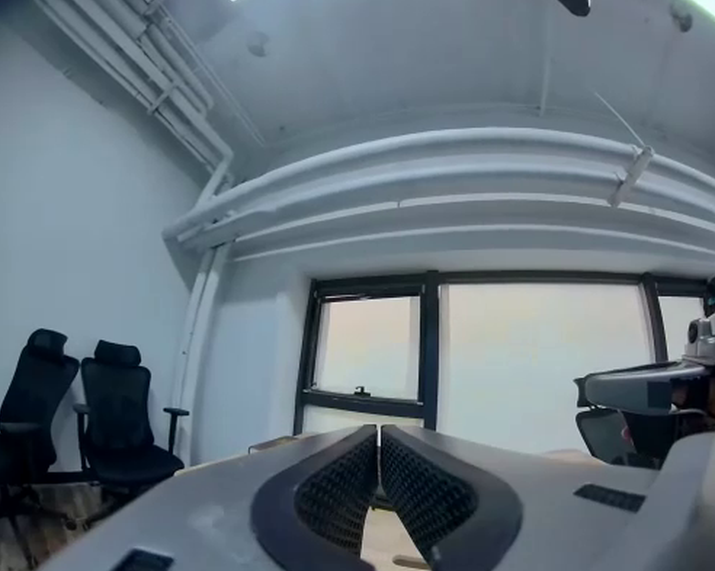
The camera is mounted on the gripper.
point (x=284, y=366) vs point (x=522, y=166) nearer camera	Point (x=522, y=166).
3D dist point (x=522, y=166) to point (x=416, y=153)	50.2 cm.
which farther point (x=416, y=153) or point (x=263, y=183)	Point (x=263, y=183).
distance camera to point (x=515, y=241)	103.8 cm.
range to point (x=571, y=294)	106.3 cm.
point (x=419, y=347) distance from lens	127.4 cm.
